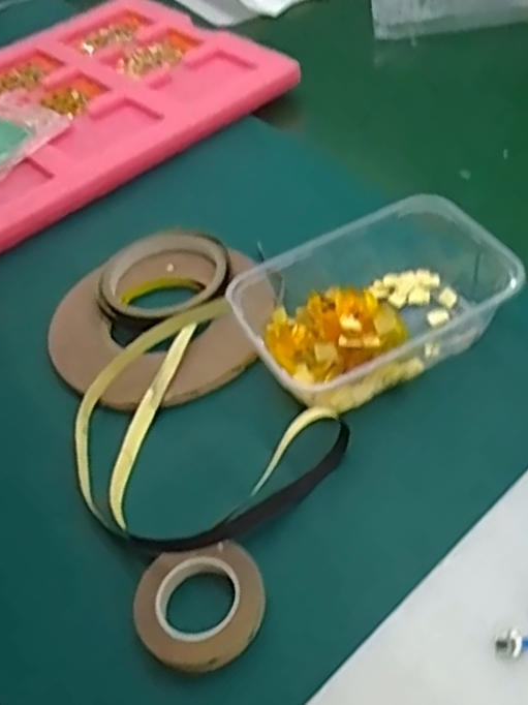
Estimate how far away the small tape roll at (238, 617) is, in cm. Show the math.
Opposite edges: (132, 607), (266, 607)
Actual size ≈ 6.6 cm
Apparent size = 266 − 132 = 134 px
Focal length ≈ 730 px
Depth = focal length × actual size ÷ apparent size = 730 × 6.6 ÷ 134 = 36.0 cm
